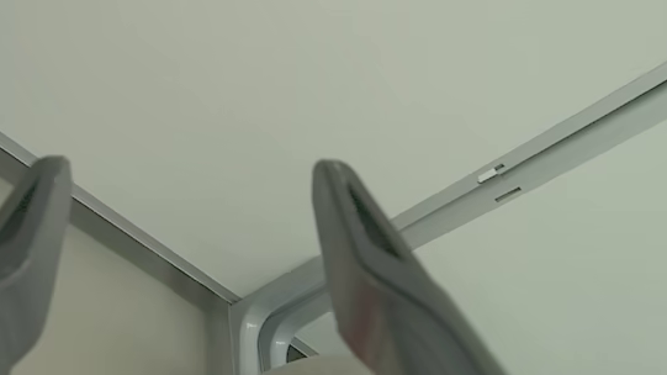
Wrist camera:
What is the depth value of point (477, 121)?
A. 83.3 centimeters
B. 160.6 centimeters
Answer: A
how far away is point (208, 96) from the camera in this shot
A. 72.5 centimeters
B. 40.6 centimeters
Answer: A
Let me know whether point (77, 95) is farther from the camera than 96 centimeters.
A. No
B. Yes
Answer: A
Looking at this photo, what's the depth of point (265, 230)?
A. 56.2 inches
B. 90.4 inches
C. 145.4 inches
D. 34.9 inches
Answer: D
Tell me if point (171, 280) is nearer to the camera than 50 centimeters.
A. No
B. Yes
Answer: A
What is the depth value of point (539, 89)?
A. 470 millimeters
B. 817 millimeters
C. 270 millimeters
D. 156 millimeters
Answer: B
